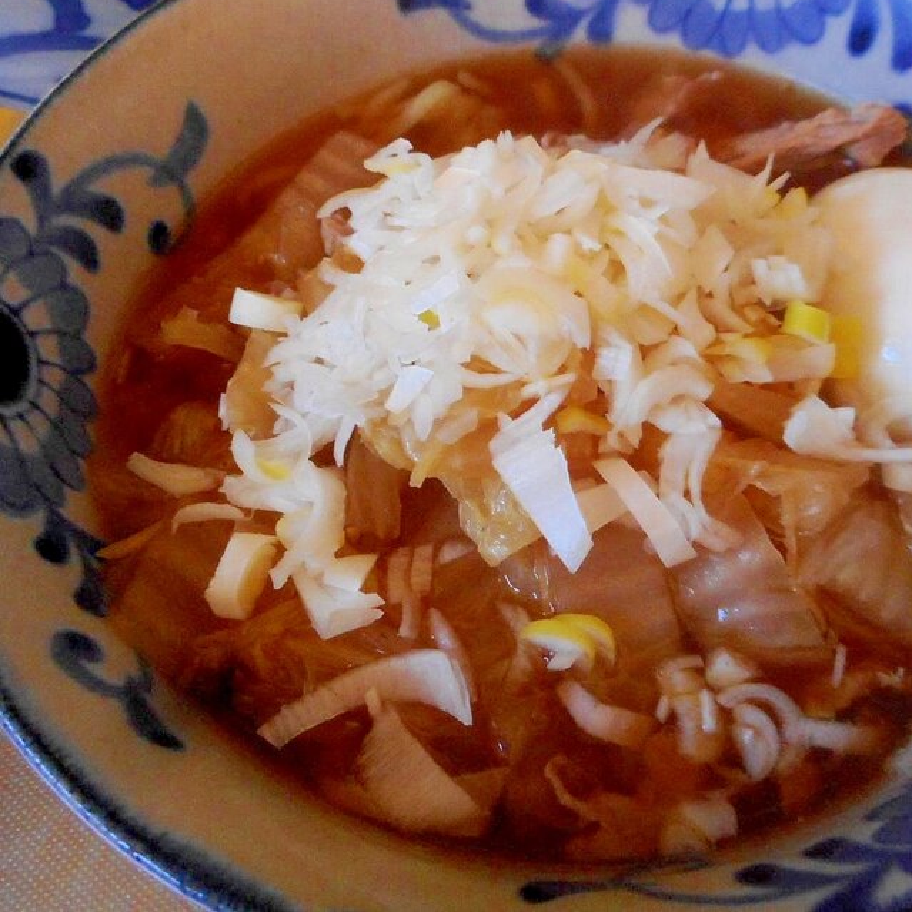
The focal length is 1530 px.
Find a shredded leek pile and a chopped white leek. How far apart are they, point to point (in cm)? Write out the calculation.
Shredded leek pile: pixel (534, 343), depth ≈ 23.8 cm
Chopped white leek: pixel (387, 684), depth ≈ 23.2 cm
Offset in the image plane ≈ 5.6 cm
Depth offset = 23.8 − 23.2 = 0.6 cm
Straight-line distance = √(offset in the image plane² + depth offset²) = √(5.6² + 0.6²) = 5.6 cm
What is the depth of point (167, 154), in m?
0.277
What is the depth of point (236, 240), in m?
0.286
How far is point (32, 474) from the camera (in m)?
0.233
